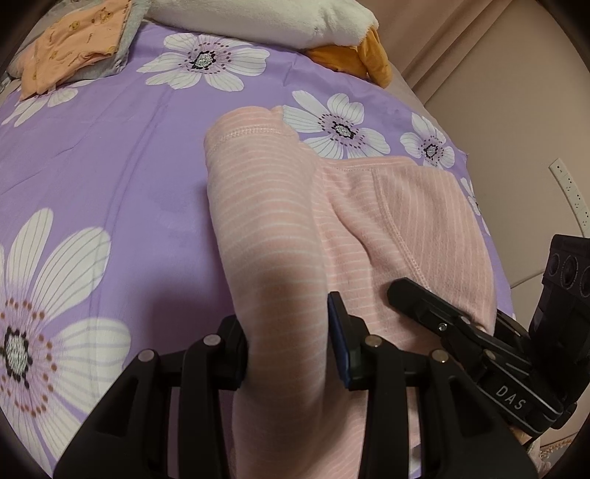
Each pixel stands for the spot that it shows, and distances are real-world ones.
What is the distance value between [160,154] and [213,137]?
0.394 ft

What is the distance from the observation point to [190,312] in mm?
140

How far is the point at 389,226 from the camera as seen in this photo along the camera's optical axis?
14.4cm

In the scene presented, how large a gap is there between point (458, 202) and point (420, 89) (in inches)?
58.65

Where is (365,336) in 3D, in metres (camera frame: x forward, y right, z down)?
(0.082, 0.028, 0.038)

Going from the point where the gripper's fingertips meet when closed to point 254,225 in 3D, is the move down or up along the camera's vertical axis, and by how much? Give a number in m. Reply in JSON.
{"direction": "up", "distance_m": 0.041}

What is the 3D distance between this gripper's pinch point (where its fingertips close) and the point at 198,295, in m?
0.072

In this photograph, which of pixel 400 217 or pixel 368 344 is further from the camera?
pixel 400 217

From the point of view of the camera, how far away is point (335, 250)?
0.455 ft

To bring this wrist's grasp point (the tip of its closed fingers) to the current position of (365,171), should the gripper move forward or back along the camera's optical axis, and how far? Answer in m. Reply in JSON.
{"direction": "forward", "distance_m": 0.046}

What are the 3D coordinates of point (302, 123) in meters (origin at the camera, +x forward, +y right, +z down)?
(0.319, 0.010, -0.183)

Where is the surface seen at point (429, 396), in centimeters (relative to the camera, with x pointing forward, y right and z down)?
(5.2, 4.4, 5.1)

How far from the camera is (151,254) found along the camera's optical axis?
0.477ft

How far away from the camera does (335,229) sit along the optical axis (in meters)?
0.145

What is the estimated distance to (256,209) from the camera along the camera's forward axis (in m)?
0.094

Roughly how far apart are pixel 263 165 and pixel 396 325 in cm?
12.0

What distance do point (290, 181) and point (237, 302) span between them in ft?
0.202

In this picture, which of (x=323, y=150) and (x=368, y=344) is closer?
(x=368, y=344)

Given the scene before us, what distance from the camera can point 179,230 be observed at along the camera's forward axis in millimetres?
164

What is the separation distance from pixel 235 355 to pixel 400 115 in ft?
1.879

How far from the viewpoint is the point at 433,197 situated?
0.462ft

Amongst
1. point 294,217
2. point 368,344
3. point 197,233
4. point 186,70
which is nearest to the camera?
point 368,344

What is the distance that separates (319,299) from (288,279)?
1.7 centimetres

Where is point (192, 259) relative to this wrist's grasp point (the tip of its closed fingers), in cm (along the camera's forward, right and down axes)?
(2.8, -7.8, -2.1)

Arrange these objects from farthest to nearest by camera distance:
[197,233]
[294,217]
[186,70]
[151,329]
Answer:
[186,70], [197,233], [151,329], [294,217]

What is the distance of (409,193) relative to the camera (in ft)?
0.499

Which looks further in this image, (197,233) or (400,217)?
(197,233)
